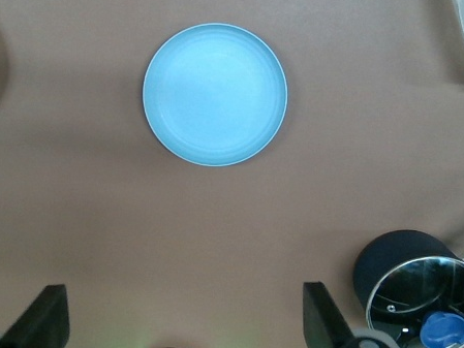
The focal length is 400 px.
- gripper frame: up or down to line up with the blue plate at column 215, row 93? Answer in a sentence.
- Move the gripper up.
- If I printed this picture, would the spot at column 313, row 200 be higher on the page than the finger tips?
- Yes.
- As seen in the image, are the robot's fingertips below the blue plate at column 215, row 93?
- Yes.
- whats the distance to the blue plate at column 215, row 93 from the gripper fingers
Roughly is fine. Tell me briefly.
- Distance from the fingertips to the blue plate: 17 inches.
